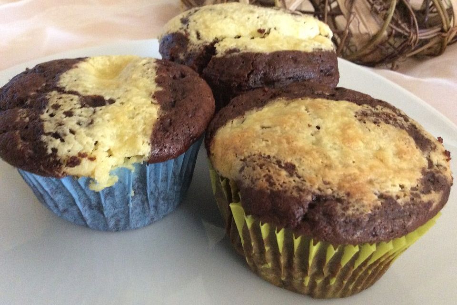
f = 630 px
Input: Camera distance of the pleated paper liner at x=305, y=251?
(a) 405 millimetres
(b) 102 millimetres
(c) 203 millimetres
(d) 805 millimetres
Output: (c) 203 millimetres
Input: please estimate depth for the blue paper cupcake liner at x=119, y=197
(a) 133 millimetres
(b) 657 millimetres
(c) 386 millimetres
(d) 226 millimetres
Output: (d) 226 millimetres
